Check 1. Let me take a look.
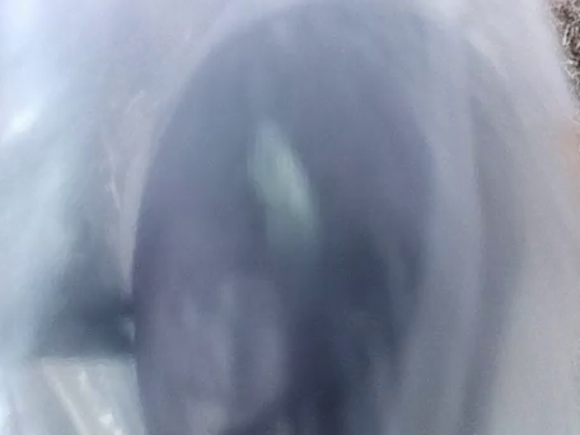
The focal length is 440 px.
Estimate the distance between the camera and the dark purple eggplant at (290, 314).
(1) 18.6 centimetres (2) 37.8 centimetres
1
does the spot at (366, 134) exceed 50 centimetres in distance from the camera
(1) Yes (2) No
2
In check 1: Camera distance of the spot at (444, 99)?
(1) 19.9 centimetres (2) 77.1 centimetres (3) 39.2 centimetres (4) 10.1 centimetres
1
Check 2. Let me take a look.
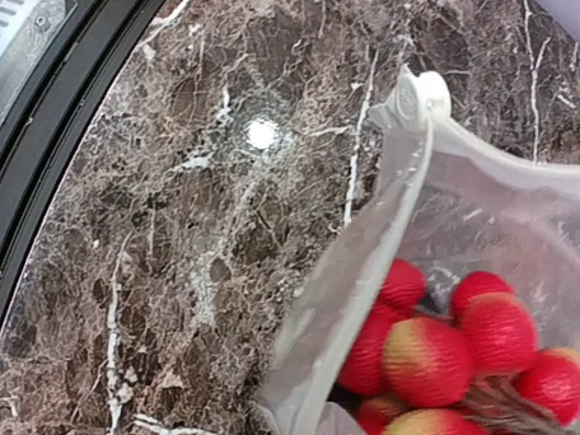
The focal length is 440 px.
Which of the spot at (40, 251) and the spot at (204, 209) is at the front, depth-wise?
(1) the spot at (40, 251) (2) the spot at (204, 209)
1
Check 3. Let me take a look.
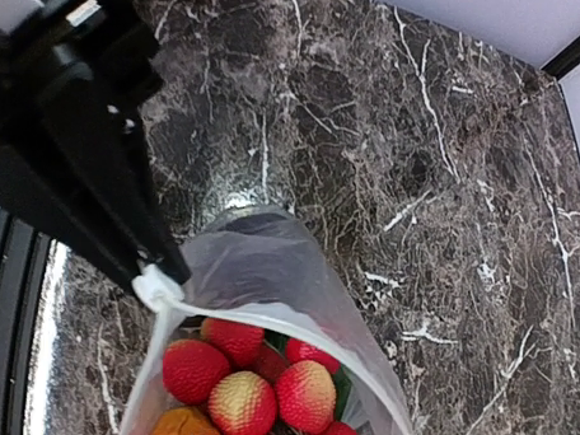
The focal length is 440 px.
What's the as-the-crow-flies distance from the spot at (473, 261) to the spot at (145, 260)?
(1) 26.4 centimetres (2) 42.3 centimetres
2
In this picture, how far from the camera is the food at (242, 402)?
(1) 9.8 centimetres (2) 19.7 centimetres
2
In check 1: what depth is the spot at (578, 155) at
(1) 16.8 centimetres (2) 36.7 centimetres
1
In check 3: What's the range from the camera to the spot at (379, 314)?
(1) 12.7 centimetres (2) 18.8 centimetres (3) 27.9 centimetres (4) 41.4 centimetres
4
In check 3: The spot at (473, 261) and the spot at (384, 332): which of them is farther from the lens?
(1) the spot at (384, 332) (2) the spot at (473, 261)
2
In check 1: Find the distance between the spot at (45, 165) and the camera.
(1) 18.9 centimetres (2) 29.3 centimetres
1
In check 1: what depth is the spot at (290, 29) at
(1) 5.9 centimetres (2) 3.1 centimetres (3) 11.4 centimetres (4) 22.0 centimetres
4
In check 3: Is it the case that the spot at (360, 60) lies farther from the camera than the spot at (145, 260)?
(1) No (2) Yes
2
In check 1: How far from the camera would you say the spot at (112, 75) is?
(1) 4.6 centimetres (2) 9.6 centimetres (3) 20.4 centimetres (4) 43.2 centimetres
3
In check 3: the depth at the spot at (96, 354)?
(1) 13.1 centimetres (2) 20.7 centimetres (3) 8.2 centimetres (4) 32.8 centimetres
4
